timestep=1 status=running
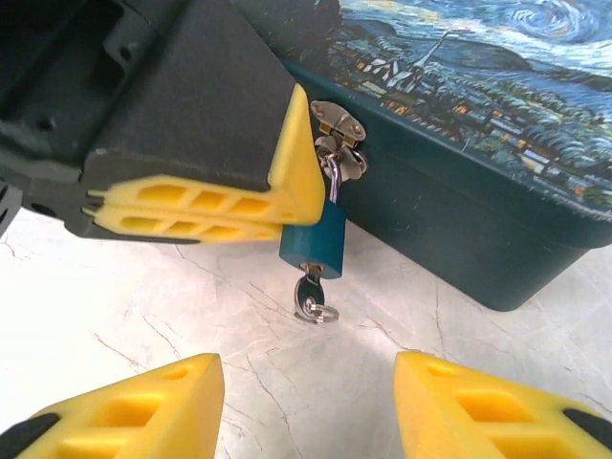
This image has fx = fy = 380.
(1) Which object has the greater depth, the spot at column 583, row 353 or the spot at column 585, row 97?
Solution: the spot at column 583, row 353
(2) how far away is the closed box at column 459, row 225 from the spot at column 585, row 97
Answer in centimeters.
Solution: around 5.2 cm
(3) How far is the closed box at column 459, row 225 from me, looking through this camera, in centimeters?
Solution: around 13.0 cm
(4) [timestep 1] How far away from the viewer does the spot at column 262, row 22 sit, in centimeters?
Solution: around 14.4 cm
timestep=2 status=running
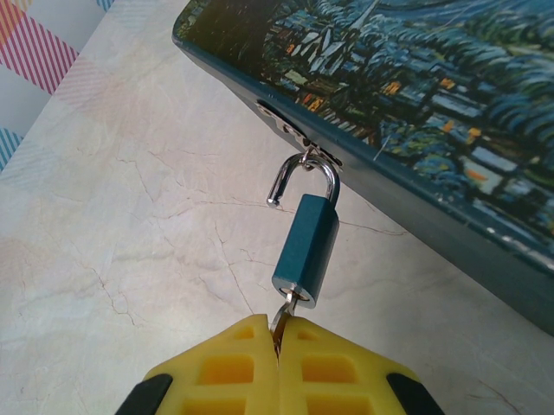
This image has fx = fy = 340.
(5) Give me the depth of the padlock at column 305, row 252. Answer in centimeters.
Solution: around 8.9 cm
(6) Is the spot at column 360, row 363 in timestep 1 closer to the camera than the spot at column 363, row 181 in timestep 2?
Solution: nope
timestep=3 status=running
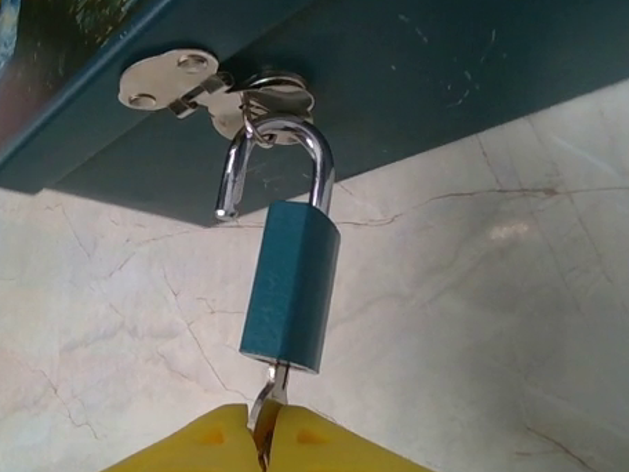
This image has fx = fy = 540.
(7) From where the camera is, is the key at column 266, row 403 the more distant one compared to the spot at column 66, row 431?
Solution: nope
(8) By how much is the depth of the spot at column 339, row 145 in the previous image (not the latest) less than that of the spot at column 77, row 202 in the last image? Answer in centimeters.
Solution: 20.0 cm
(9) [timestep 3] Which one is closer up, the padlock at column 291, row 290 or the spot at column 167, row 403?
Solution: the padlock at column 291, row 290
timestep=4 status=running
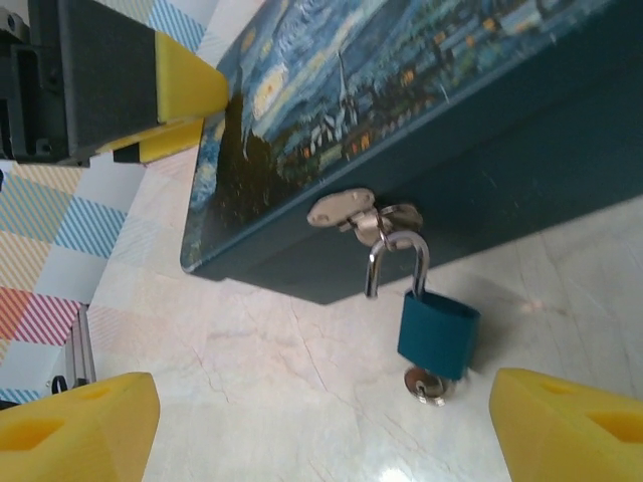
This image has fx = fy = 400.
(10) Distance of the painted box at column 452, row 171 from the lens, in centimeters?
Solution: around 10.3 cm
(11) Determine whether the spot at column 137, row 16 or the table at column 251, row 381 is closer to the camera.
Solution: the table at column 251, row 381
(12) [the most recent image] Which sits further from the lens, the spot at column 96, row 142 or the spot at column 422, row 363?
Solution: the spot at column 96, row 142
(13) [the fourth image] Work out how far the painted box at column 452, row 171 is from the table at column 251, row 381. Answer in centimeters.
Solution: around 17.7 cm
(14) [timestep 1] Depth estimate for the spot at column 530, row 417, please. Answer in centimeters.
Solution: around 6.3 cm
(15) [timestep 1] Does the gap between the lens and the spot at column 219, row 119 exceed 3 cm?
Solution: yep
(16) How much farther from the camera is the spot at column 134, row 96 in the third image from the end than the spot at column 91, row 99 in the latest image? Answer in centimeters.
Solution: 18.8 cm
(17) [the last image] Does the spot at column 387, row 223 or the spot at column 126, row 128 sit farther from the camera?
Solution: the spot at column 126, row 128
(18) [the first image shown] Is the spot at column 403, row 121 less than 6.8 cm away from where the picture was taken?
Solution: nope
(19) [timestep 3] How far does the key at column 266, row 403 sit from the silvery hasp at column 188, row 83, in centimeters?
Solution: around 5.5 cm
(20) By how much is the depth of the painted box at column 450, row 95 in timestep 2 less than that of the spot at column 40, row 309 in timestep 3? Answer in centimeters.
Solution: 22.3 cm
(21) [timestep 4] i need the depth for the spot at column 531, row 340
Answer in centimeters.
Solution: around 12.4 cm
